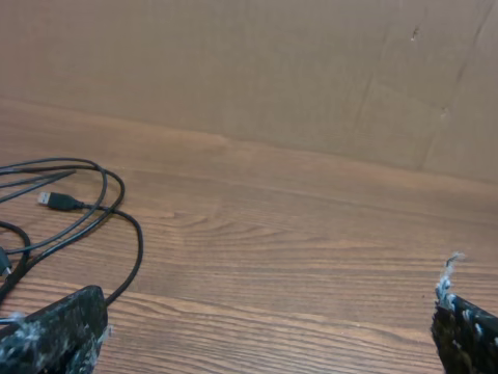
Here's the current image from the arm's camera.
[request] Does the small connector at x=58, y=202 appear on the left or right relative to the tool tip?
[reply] Left
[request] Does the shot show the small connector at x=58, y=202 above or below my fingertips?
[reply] Above
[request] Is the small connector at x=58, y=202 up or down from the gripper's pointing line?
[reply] Down
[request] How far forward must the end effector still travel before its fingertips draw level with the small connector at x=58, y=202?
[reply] Approximately 25 centimetres
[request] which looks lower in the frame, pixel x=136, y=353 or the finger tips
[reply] Pixel x=136, y=353
